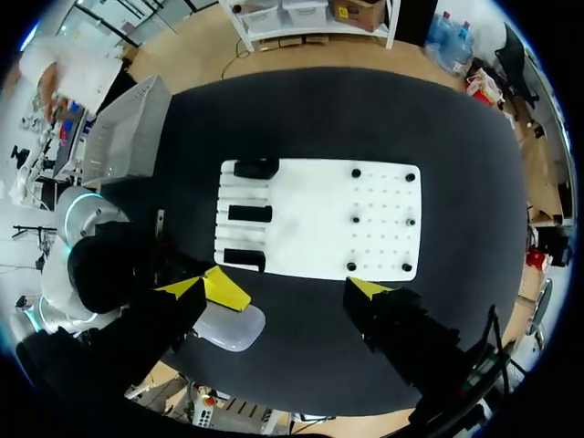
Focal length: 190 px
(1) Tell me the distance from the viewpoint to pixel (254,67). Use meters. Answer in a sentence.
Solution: The z-distance from the camera to pixel (254,67) is 1.182 m.
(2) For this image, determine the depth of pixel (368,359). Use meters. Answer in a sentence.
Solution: Pixel (368,359) sits 0.216 m from the camera.
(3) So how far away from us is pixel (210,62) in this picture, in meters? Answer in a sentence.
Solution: Pixel (210,62) has a depth from the camera of 1.307 m.
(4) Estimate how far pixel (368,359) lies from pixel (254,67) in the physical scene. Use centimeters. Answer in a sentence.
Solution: Pixel (254,67) and pixel (368,359) are 171.2 cm apart.
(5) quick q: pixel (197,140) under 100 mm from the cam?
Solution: Nope
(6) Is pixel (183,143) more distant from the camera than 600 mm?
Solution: Nope
